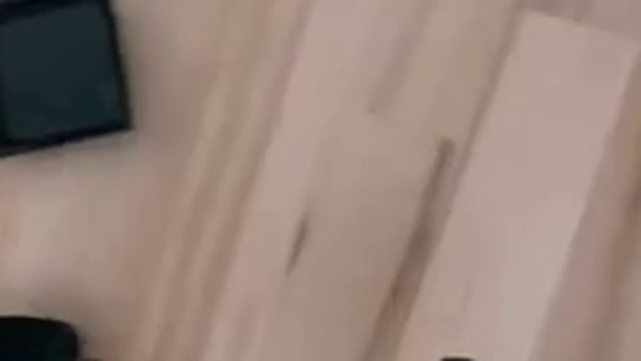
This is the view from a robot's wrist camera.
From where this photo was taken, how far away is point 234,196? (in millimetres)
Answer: 291 mm from the camera.
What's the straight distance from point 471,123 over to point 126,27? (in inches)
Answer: About 5.2 in.
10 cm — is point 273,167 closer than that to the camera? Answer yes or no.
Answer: No
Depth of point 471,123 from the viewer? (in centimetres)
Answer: Around 29.0 cm.
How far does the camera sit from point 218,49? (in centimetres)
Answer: Maybe 29.3 cm.
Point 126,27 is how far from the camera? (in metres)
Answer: That's 0.294 m.
